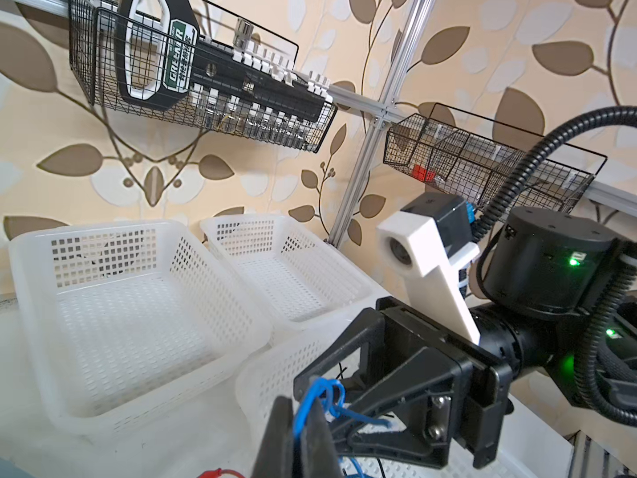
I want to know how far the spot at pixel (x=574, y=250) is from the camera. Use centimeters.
~19.3 cm
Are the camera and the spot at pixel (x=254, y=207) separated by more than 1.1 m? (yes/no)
No
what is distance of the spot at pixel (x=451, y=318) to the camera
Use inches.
~7.7 in
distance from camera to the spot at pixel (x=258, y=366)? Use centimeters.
~37.9 cm
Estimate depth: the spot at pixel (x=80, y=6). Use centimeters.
~32.1 cm
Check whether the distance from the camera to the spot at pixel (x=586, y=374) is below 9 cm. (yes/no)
No
